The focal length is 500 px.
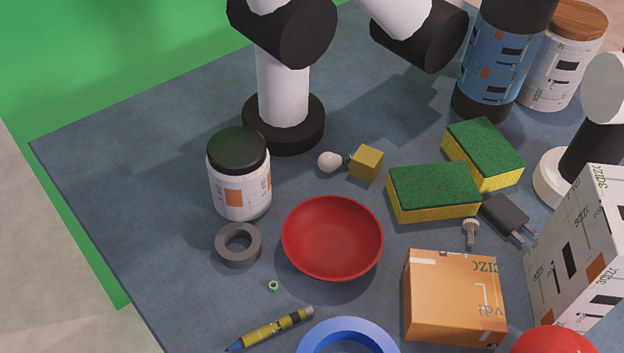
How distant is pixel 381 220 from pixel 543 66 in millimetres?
327

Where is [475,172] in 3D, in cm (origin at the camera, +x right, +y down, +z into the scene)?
(20.8, -0.5, 63.5)

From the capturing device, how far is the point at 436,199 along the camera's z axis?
59.8 centimetres

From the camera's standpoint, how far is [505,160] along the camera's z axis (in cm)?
63.4

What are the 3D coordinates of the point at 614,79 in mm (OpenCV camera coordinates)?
(305, -99, 505)

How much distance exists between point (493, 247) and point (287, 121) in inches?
11.86

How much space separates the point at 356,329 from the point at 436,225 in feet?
0.60

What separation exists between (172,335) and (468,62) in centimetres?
51.2

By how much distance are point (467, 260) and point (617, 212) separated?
15.6 cm

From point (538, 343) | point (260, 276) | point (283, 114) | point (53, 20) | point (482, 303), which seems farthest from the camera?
point (53, 20)

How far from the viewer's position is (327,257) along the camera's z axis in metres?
0.58

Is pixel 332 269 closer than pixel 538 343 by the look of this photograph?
No

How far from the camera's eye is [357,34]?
0.87 meters

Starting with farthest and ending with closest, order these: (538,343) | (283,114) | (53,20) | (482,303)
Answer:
1. (53,20)
2. (283,114)
3. (482,303)
4. (538,343)

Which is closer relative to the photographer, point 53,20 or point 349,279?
point 349,279

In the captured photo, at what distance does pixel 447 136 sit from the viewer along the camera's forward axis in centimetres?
67.7

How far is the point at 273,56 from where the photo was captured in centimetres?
58.1

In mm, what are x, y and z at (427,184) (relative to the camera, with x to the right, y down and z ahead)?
(142, 10, 612)

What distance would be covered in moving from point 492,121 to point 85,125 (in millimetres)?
584

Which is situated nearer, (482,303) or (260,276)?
(482,303)

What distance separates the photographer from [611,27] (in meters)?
2.21

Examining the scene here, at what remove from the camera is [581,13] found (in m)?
0.68

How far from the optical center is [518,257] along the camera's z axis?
58.8cm
